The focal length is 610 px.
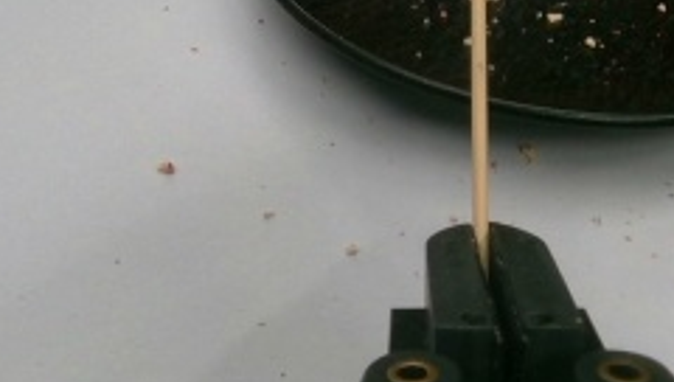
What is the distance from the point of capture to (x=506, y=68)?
16.3 cm

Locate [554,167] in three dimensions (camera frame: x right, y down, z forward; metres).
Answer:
(0.059, -0.007, 0.161)

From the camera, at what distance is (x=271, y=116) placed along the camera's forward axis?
0.18 m

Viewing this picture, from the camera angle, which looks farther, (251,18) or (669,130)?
(251,18)

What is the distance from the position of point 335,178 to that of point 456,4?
70 millimetres

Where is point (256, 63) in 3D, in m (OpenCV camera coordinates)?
(-0.023, -0.038, 0.194)

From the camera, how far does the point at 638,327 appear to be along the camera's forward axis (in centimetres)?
13.1

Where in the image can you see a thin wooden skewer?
(476, 74)

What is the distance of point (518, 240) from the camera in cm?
9.4

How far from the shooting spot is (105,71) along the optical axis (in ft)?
0.64

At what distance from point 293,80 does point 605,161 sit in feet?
0.31

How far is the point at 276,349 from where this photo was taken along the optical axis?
0.14 metres

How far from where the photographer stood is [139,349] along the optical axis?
139mm

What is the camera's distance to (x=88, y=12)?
0.21 meters

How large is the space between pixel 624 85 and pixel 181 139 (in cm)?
12.1

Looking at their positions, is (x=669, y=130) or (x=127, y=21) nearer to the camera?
(x=669, y=130)

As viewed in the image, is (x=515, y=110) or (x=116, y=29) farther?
(x=116, y=29)

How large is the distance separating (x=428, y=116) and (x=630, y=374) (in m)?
0.12
